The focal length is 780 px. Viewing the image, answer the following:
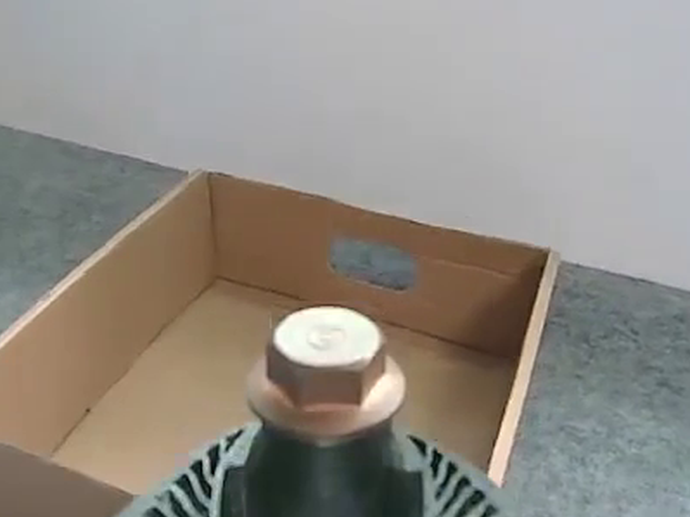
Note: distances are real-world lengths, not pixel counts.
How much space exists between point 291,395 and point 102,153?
0.492 metres

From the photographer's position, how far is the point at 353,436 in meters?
0.102

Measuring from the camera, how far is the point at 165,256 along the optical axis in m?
0.381

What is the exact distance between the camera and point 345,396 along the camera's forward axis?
10.2cm

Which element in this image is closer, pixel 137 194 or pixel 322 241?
pixel 322 241

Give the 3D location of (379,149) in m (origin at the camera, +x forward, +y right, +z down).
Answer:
(0.475, 0.021, -0.065)

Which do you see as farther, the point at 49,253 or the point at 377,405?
the point at 49,253

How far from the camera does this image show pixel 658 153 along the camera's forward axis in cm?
41.9

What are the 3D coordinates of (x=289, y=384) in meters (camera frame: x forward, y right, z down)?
(0.103, -0.007, 0.016)

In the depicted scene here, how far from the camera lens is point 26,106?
56.2 cm

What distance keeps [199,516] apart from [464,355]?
0.311m

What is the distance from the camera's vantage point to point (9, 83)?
1.813ft

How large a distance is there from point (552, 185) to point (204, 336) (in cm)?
21.3

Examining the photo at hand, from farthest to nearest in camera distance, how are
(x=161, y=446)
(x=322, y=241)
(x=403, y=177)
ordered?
1. (x=403, y=177)
2. (x=322, y=241)
3. (x=161, y=446)

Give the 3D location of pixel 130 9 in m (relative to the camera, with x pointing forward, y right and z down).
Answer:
(0.487, -0.127, -0.148)

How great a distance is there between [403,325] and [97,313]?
0.506 feet

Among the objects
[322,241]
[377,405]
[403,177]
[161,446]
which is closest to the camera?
[377,405]

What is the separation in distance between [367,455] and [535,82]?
13.95 inches

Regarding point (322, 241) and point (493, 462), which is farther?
point (322, 241)

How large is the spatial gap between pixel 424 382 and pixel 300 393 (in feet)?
0.939

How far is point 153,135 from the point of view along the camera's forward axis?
1.743 ft

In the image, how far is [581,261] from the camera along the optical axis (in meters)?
0.470

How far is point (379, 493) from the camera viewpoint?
11.0 cm
